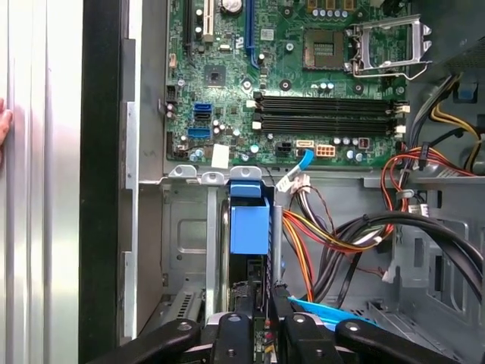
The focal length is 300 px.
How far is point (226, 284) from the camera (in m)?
0.172
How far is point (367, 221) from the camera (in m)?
0.269
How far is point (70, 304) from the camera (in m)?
0.322
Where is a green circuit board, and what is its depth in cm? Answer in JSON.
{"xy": [213, 72], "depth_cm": 30.7}
